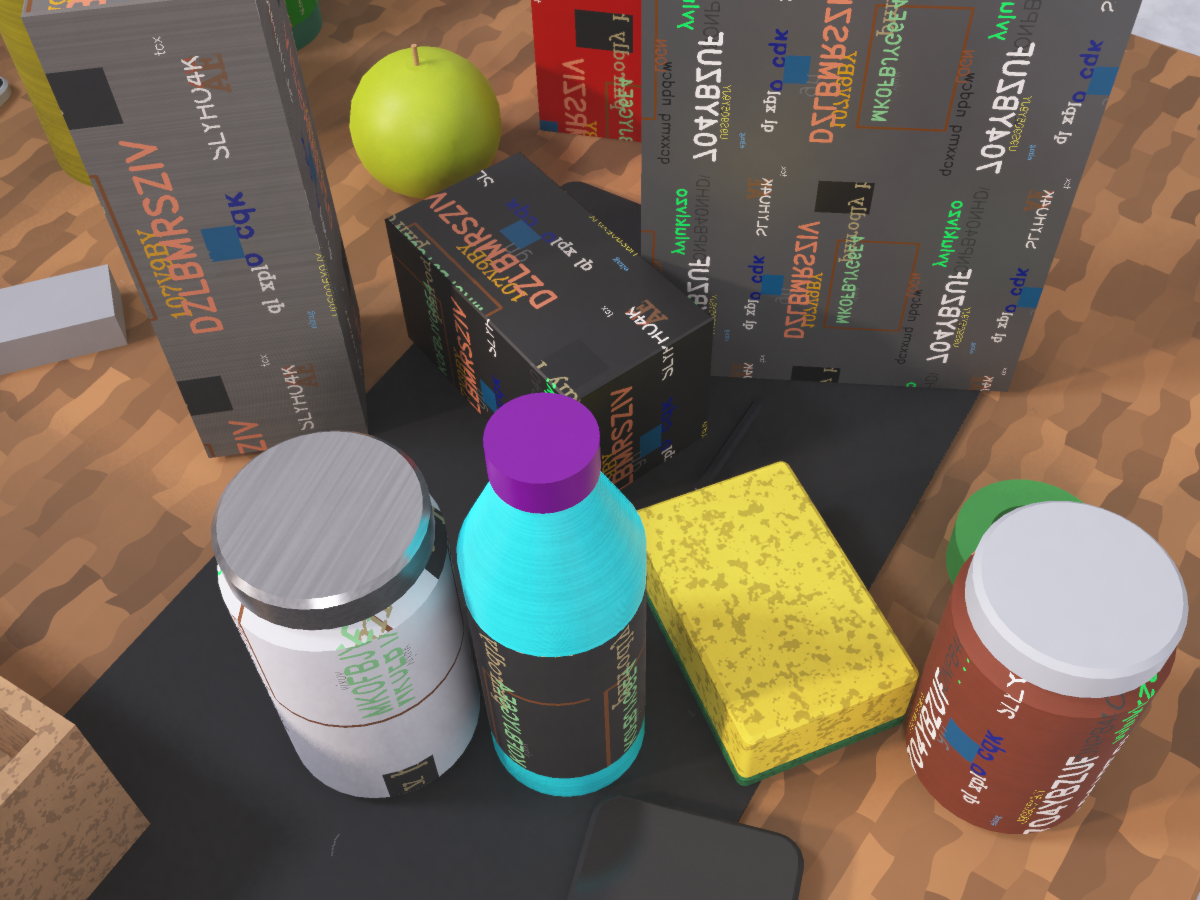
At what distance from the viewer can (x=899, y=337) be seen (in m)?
0.530

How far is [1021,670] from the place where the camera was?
360 mm

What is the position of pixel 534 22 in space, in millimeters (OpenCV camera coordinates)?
(-31, -205, 620)

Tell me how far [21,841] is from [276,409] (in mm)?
196

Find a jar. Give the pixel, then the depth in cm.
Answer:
(1043, 664), 35.2 cm

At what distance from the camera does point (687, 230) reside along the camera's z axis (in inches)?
19.49

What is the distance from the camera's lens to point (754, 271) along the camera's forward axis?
0.509 m

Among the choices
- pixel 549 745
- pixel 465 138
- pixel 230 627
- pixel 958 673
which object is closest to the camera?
pixel 958 673

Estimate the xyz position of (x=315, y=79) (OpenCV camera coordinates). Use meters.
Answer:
(-0.155, -0.202, 0.703)

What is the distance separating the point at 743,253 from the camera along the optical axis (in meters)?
0.502

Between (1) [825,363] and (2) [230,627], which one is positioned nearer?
(2) [230,627]

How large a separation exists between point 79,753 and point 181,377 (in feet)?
0.530

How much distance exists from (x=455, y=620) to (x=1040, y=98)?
0.260m

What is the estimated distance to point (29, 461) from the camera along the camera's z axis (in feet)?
1.782

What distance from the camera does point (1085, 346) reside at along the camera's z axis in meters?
0.570

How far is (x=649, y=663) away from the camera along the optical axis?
1.556ft

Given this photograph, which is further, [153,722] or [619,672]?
[153,722]

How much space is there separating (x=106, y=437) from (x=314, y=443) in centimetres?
21.2
